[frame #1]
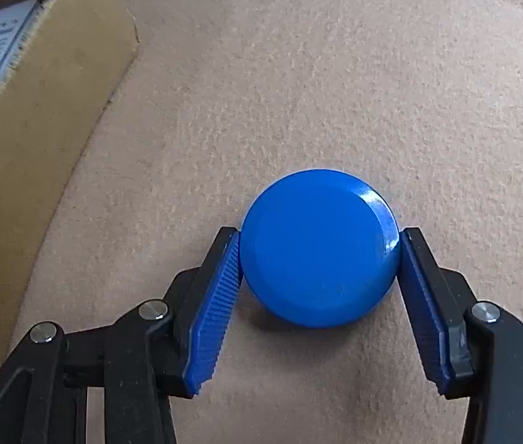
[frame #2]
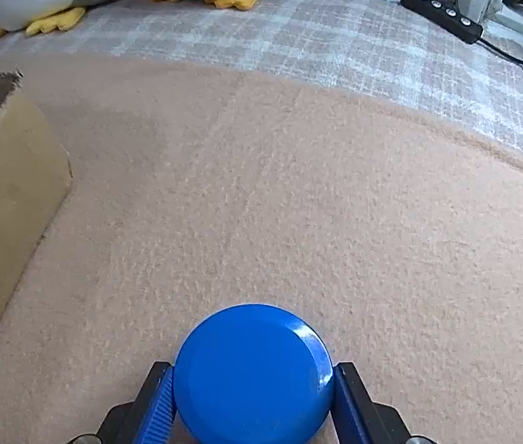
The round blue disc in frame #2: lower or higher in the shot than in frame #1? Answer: Lower
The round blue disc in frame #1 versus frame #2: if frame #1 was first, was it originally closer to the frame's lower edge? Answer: No
